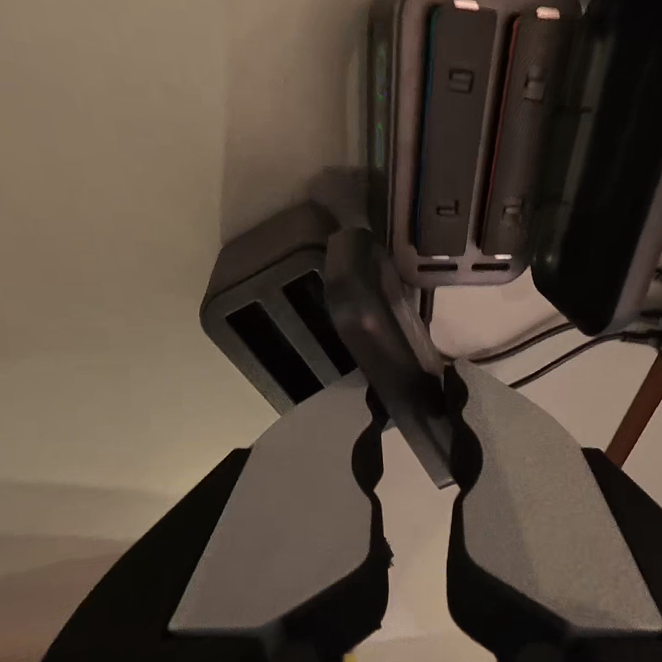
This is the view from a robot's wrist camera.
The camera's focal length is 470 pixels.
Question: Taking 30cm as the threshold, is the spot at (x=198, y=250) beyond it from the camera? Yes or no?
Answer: No.

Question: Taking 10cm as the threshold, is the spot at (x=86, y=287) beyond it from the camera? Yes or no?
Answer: Yes.

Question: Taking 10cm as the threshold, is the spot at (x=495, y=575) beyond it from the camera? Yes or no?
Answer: No.

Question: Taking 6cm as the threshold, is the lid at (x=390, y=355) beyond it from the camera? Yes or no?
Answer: Yes.

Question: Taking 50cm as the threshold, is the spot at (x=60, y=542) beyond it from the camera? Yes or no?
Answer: No.

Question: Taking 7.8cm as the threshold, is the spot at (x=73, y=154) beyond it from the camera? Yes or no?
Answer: Yes.

